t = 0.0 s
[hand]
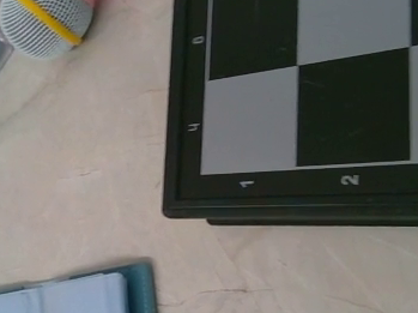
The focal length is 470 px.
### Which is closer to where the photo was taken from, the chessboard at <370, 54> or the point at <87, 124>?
The chessboard at <370, 54>.

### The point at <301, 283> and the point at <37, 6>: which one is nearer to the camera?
The point at <301, 283>.

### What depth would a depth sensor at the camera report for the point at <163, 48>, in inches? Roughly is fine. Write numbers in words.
Eleven inches.

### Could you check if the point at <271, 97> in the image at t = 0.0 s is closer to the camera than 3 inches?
No.

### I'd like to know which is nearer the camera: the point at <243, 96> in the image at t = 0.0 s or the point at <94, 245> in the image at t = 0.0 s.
The point at <243, 96> in the image at t = 0.0 s.

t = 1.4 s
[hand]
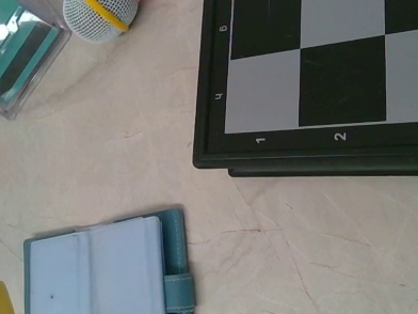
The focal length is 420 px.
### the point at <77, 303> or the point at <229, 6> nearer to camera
The point at <229, 6>.

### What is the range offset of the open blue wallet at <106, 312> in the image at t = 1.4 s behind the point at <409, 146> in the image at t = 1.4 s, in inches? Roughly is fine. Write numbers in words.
Four inches.

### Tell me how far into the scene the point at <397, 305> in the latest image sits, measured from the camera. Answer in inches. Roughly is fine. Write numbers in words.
Eight inches.

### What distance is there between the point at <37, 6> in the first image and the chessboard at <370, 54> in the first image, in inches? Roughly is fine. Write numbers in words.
Seven inches.

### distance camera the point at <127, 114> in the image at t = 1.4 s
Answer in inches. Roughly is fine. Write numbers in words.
Thirteen inches.

